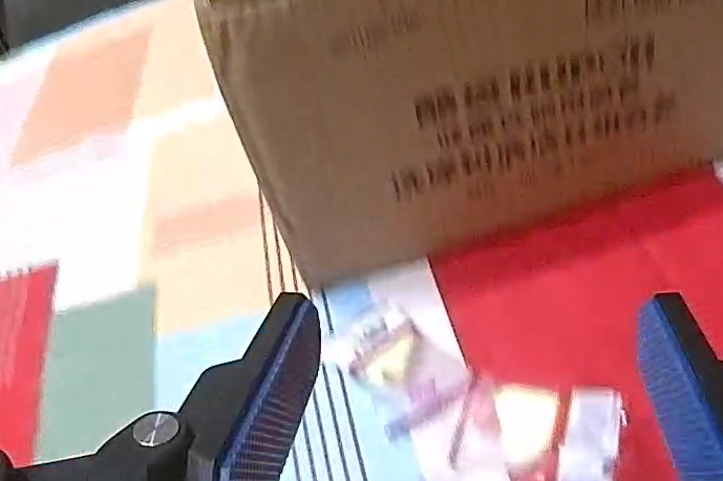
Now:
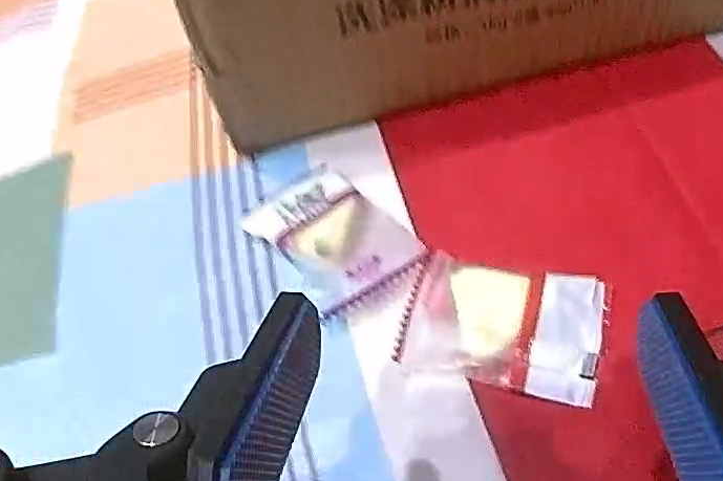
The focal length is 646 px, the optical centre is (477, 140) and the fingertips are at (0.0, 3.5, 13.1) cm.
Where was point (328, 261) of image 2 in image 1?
[393, 386]
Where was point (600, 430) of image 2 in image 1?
out of view
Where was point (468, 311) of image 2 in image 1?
[508, 422]
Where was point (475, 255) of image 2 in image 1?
[514, 376]
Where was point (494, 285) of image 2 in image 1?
[529, 400]
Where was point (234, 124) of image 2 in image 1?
[304, 264]
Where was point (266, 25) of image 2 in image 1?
[333, 193]
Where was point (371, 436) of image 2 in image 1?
out of view
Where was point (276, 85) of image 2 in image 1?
[341, 237]
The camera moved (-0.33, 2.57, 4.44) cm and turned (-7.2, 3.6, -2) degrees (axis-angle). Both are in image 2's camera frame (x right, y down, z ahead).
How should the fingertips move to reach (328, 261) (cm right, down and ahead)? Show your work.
In image 1: (393, 386)
Lens distortion: too large to triangulate
Depth ~ 20.5 cm
Right of the camera ~ -4.9 cm
Down from the camera ~ 4.0 cm
Offset = (right, down, depth) - fingertips = (-4.9, 4.0, 20.5) - (0.0, 3.5, 13.1) = (-4.9, 0.5, 7.4) cm
If I closed now, would that point be between the fingertips? no
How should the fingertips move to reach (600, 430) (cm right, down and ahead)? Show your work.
In image 1: out of view, so can't triangulate
Depth ~ 17.4 cm
Right of the camera ~ 3.6 cm
Down from the camera ~ 8.5 cm
Offset = (right, down, depth) - fingertips = (3.6, 8.5, 17.4) - (0.0, 3.5, 13.1) = (3.6, 5.0, 4.3) cm
If I closed now, would that point be between the fingertips? no
